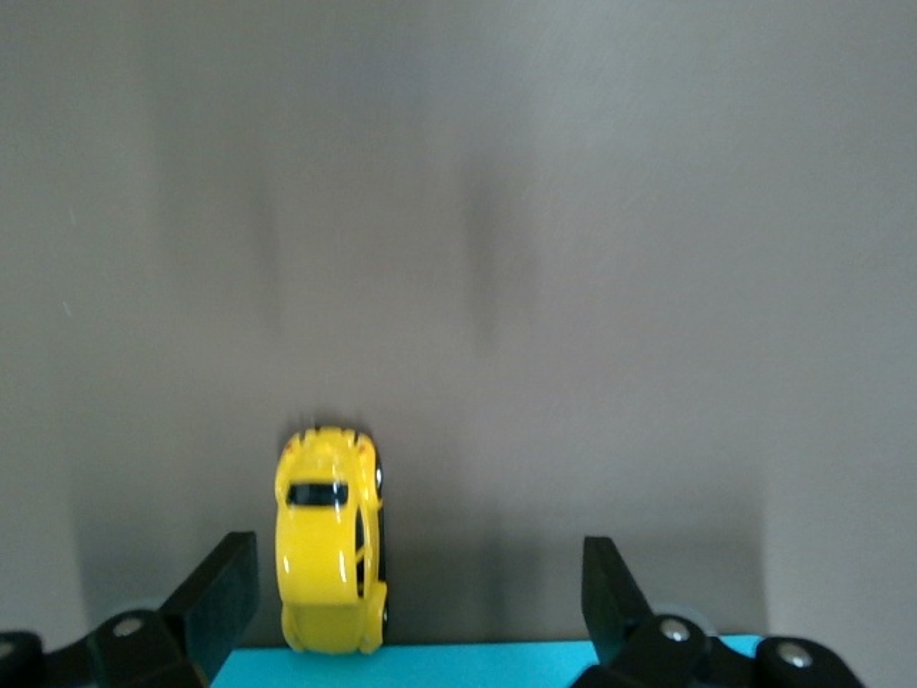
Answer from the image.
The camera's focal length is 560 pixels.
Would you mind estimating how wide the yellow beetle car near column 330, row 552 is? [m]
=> Approximately 0.047m.
